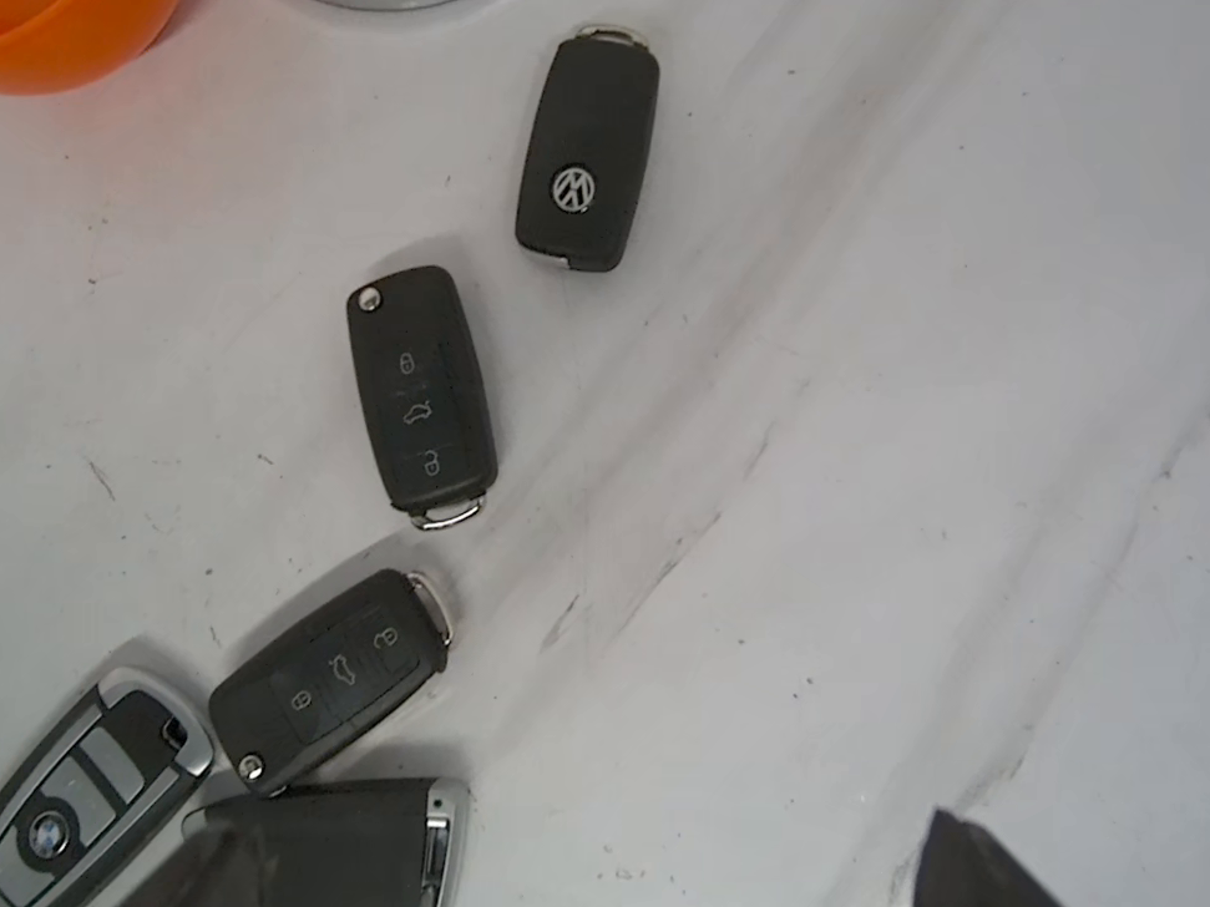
[INFO] est. length of the car key @ (318, 687) (inches): 2.7
[INFO] the car key @ (318, 687) real width (inches): 1.3
[INFO] the black three-button flip-key fob @ (585, 167) breadth (inches): 1.4
[INFO] longest side of the black three-button flip-key fob @ (585, 167) (inches): 2.7
[INFO] depth at the black three-button flip-key fob @ (585, 167) (inches): 9.6
